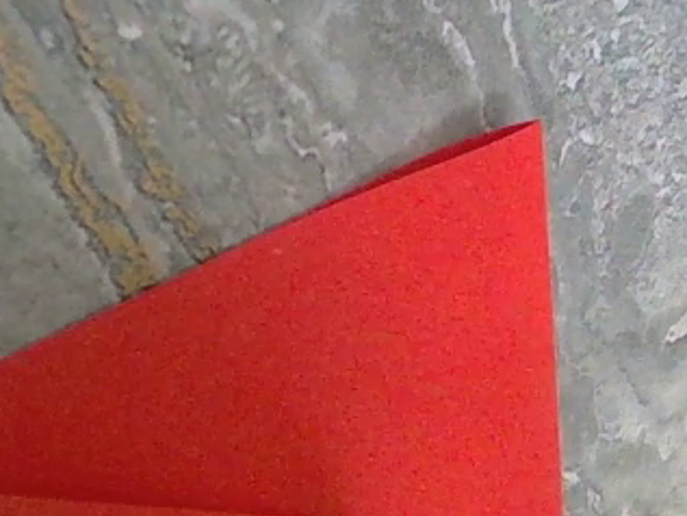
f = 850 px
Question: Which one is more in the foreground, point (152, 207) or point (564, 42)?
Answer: Point (152, 207).

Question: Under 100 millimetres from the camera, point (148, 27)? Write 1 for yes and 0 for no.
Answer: 1

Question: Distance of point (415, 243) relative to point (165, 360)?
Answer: About 30 millimetres.

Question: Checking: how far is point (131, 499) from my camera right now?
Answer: About 69 millimetres.

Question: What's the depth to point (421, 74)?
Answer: About 86 millimetres.

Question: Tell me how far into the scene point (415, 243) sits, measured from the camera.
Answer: About 87 millimetres.

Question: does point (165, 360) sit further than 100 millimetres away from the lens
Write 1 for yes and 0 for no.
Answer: 0

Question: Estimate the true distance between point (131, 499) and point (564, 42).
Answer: About 71 millimetres.

